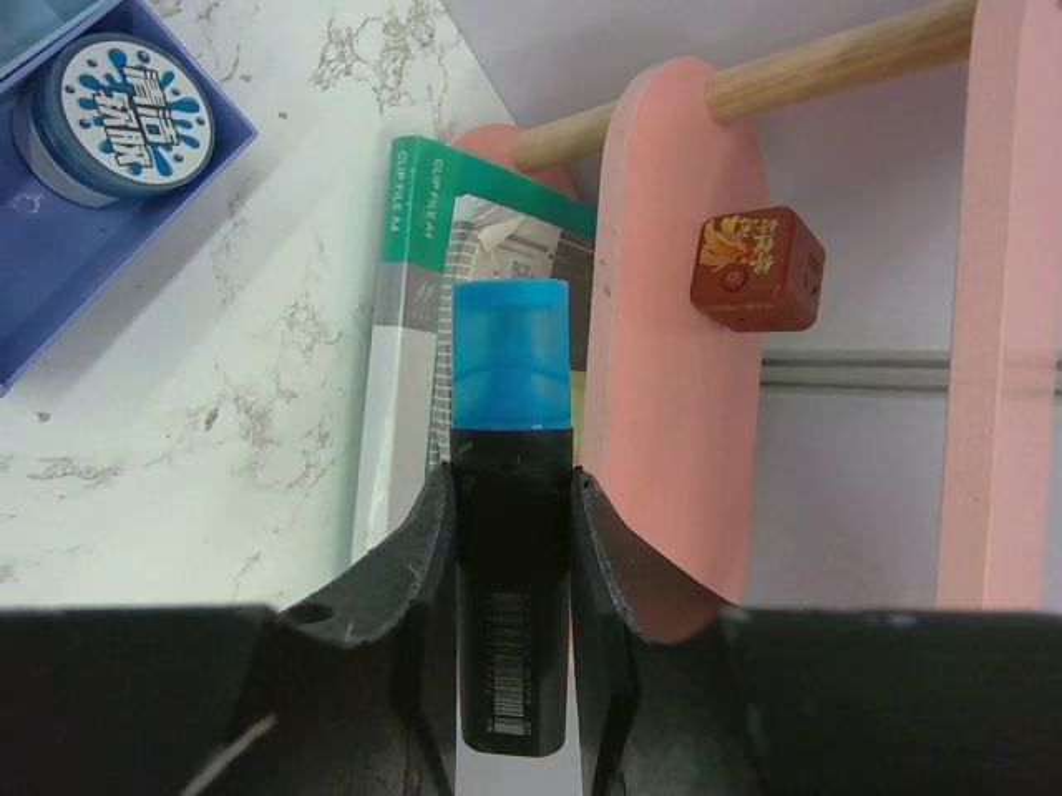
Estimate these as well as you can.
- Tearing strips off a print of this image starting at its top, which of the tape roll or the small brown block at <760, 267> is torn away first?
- the tape roll
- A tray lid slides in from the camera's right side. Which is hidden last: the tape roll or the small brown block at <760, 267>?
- the tape roll
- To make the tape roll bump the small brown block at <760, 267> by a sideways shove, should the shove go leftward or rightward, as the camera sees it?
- rightward
